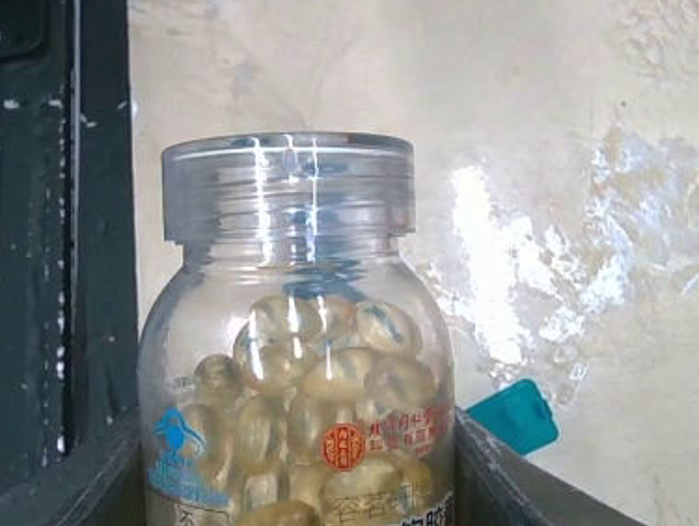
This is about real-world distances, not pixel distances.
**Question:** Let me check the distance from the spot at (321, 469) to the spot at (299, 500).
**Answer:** 0.5 cm.

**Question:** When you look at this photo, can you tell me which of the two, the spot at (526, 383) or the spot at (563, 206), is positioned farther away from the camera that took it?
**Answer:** The spot at (563, 206).

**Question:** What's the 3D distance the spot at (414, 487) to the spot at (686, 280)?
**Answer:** 30.1 cm.

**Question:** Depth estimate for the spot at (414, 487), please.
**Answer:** 10.1 cm.

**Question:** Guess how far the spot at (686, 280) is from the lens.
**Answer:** 36.0 cm.

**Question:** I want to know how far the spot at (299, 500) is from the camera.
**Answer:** 9.5 cm.

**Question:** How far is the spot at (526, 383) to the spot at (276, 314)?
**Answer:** 22.6 cm.

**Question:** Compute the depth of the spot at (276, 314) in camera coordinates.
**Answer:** 9.9 cm.

